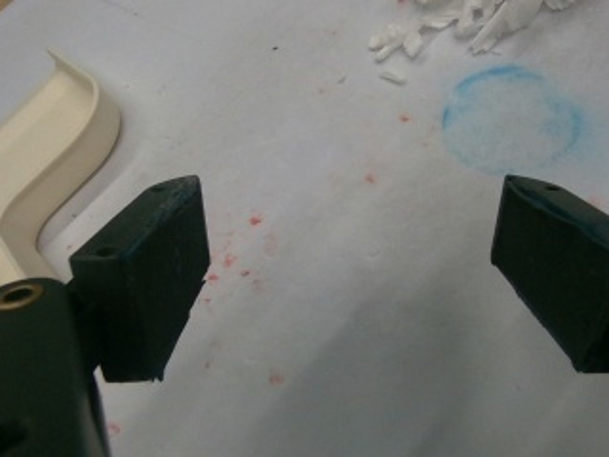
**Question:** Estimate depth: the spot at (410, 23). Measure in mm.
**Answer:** About 180 millimetres

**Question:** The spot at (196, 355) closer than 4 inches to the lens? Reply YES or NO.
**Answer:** NO

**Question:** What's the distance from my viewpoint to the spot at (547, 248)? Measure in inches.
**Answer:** About 3.2 inches

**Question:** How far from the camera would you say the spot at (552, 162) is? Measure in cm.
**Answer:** About 12.9 centimetres

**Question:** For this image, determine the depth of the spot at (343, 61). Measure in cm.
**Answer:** About 18.3 centimetres

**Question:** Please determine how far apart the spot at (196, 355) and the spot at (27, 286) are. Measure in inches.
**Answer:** About 2.9 inches

